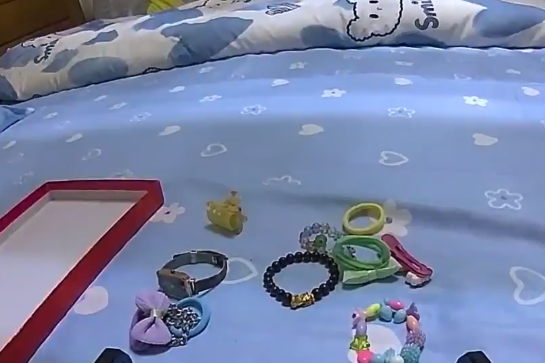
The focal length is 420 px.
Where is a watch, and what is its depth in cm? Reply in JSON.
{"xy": [178, 287], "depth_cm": 34.1}
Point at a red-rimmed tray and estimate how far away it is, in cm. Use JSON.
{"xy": [21, 275], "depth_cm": 39.6}
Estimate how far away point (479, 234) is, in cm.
35.5
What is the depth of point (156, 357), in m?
0.289
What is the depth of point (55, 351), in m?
0.301
